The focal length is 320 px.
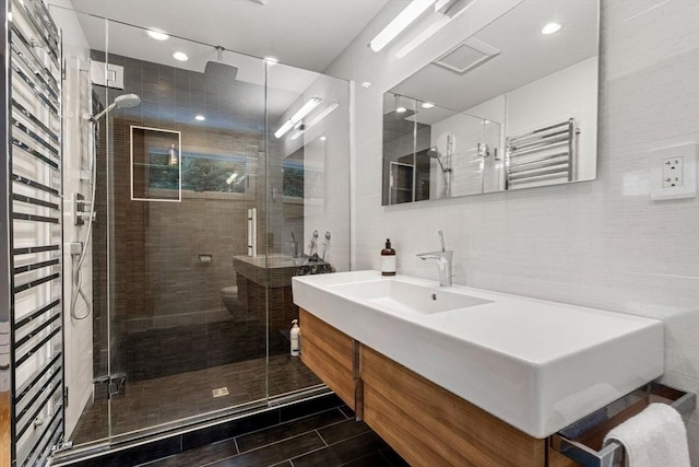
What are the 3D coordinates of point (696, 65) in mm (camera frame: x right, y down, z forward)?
(822, -399, 756)

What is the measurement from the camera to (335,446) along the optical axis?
1.64m

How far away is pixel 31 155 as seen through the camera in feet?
4.14

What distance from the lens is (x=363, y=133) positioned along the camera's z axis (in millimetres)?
2082

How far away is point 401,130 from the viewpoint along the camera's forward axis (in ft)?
5.62

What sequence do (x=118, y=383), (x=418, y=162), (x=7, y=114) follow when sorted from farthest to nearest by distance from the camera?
(x=118, y=383) > (x=418, y=162) > (x=7, y=114)

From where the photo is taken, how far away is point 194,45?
204cm

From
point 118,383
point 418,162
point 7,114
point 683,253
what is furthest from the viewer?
point 118,383

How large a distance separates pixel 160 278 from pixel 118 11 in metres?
1.63

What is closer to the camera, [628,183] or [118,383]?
[628,183]

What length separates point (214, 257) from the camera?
227 centimetres

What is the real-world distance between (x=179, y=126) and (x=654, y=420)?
2.56m

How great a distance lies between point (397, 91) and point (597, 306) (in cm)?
136

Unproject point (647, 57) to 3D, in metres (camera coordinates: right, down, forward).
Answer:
(0.78, -0.46, 0.84)

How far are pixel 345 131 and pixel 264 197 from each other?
2.44 ft

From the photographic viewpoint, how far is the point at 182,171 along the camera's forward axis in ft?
7.07

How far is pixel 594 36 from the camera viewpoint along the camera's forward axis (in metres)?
0.94

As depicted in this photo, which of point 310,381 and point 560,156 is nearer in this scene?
point 560,156

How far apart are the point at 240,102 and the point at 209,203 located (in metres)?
0.76

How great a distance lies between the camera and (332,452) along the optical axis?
1.59 metres

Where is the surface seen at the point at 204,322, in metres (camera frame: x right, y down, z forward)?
(-1.02, 0.62, 2.24)

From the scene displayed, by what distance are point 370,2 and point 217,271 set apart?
1971 mm
